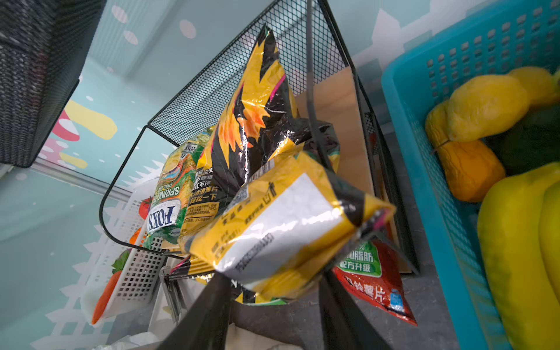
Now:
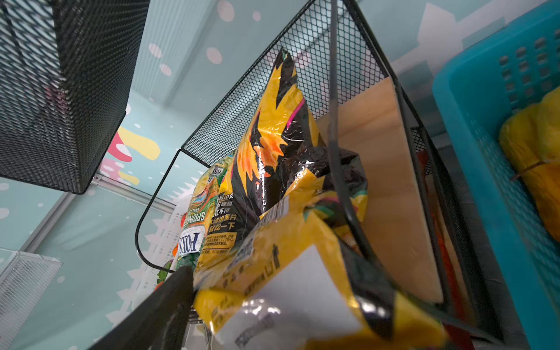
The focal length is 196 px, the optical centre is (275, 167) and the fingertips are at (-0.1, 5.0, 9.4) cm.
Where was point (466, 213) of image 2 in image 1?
[400, 183]
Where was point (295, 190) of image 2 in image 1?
[278, 155]
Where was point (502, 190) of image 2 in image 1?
[425, 161]
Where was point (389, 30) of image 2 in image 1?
[350, 27]
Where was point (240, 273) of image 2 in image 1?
[238, 211]
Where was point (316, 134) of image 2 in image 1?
[295, 108]
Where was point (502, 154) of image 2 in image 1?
[426, 136]
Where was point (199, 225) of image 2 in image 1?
[173, 199]
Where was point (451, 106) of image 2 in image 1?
[394, 96]
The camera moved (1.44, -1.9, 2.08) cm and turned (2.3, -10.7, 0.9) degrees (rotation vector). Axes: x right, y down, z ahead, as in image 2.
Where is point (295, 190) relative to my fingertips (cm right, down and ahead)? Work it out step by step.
Same point in image 1: (278, 155)
Lens distortion: small, but non-square pixels can throw off triangulation
Estimated depth ~ 10.2 cm
Right of the camera = (x - centre x) * depth / focal length = (295 - 275) * 10.2 / 196 = 1.0 cm
Down from the camera = (y - centre y) * depth / focal length = (190 - 167) * 10.2 / 196 = 1.2 cm
From the fingertips = (right, down, depth) - fingertips = (1.0, 1.2, 10.2) - (-0.1, 5.0, 9.4) = (1.1, -3.8, 0.8) cm
Between the fingers? no
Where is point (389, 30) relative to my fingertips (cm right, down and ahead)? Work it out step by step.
Same point in image 1: (350, 27)
Lens distortion: small
Without the rotation = (350, 27) rotated by (-2.3, 10.7, -0.9) degrees = (390, 25)
Parallax in y = 25 - 30 = -5 px, too small to triangulate
Estimated depth ~ 20.7 cm
Right of the camera ~ 12.1 cm
Down from the camera ~ -13.6 cm
From the fingertips = (right, down, depth) - fingertips = (12.1, -13.6, 20.7) - (-0.1, 5.0, 9.4) = (12.2, -18.6, 11.3) cm
Between the fingers? no
